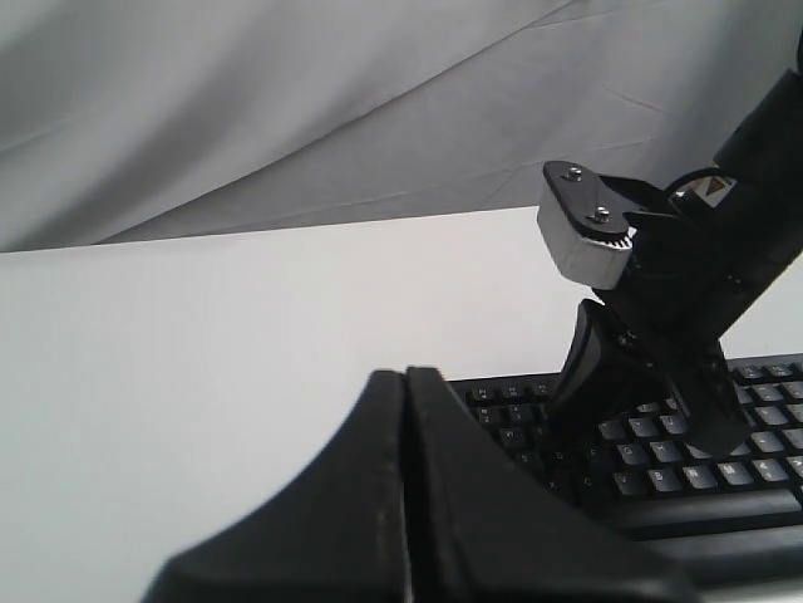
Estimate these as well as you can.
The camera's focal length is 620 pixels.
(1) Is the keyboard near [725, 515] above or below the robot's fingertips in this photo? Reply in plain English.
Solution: In the photo, the keyboard near [725, 515] is below the robot's fingertips.
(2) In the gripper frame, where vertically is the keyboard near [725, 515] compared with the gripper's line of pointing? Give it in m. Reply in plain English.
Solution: The up/down move of the end effector in its own frame that lines it up with the keyboard is 0.151 m down.
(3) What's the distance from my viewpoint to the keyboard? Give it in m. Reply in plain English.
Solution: The photo places the keyboard at a depth of 0.312 m.
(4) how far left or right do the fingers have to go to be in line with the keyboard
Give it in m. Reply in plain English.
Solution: The left/right gap between the gripper fingers and the keyboard measures 0.162 m right.
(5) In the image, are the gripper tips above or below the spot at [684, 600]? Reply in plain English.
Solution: The gripper tips appear above the spot at [684, 600] in the image.
